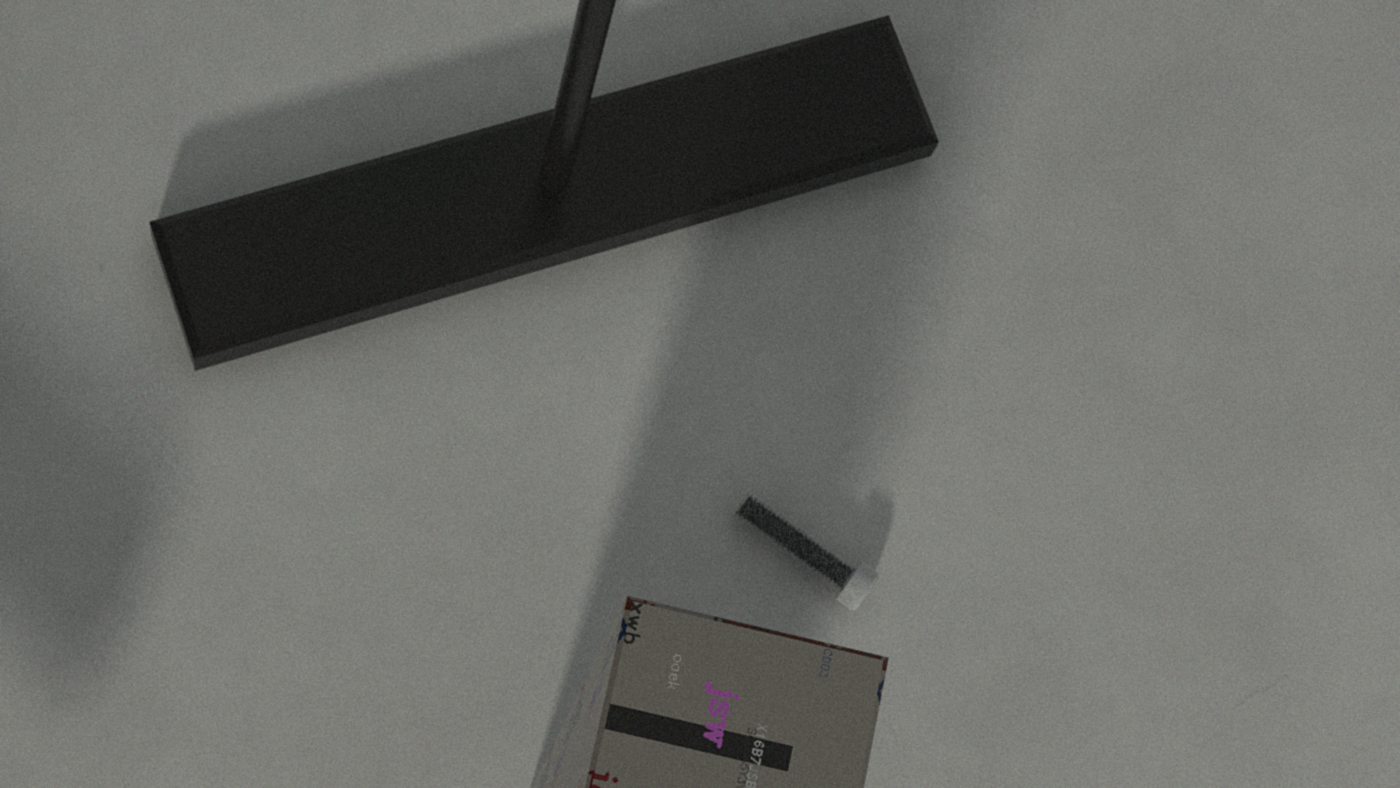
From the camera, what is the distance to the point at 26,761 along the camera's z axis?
0.551 m

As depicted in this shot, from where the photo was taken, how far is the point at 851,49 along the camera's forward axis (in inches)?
23.79

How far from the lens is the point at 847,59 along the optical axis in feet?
1.980

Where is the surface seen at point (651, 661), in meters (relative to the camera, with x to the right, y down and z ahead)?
(-0.007, 0.036, 0.394)

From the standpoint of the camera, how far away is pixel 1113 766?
1.901 ft

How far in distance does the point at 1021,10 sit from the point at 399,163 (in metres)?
0.142

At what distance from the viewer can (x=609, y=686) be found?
0.393 m

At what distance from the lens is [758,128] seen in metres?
0.596

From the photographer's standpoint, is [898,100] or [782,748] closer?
[782,748]

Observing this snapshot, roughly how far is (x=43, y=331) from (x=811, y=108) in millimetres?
162

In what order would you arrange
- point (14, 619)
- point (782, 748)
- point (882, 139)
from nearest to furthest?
point (782, 748)
point (14, 619)
point (882, 139)

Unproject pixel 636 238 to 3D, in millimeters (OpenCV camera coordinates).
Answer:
(-13, -32, 594)

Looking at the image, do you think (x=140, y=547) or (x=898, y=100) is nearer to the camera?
(x=140, y=547)

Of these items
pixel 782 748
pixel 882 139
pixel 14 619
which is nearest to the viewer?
pixel 782 748

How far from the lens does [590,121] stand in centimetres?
59.2

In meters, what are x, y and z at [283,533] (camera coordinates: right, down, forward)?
(-0.082, 0.027, 0.570)

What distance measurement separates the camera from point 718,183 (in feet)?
1.941

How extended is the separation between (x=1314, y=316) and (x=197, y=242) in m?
0.234

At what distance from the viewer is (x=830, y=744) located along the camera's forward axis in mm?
394

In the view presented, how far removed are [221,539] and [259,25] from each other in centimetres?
11.0

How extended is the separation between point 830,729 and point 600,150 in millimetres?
221

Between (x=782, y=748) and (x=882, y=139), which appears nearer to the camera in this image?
(x=782, y=748)

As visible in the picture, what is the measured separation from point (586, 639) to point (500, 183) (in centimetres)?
9.4
